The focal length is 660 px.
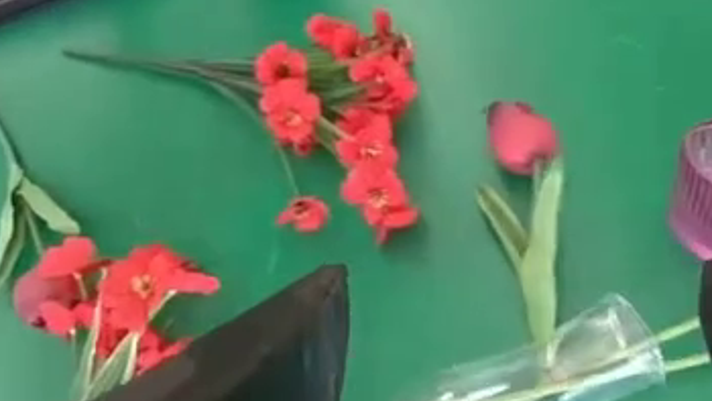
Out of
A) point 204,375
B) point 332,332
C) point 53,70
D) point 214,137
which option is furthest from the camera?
point 53,70

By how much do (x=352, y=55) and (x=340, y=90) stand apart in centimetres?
3.3

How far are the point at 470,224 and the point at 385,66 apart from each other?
0.116 meters

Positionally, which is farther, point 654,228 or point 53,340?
point 53,340

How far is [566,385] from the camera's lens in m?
0.316

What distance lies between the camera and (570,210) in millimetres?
364

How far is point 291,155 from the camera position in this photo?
0.442 meters

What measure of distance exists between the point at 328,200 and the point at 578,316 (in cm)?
16.8

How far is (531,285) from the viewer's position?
34.6 centimetres

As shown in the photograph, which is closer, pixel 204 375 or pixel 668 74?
pixel 204 375

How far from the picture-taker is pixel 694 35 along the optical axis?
0.401m

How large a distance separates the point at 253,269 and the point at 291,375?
328mm

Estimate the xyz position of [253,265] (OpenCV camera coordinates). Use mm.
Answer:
(-59, 39, 406)

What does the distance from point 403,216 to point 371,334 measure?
0.220 feet

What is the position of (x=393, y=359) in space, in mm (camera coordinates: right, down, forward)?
(21, 84, 350)

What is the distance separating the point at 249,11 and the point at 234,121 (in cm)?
11.0

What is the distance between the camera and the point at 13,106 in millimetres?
547

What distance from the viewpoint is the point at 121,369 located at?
33.1 centimetres

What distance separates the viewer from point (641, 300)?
32.5cm

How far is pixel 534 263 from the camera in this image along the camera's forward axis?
0.352 metres

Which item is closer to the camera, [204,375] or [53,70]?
[204,375]

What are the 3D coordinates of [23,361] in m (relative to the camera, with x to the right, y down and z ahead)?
(-0.193, 0.094, 0.419)

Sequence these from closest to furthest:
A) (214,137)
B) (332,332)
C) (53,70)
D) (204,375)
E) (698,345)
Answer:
(204,375)
(332,332)
(698,345)
(214,137)
(53,70)
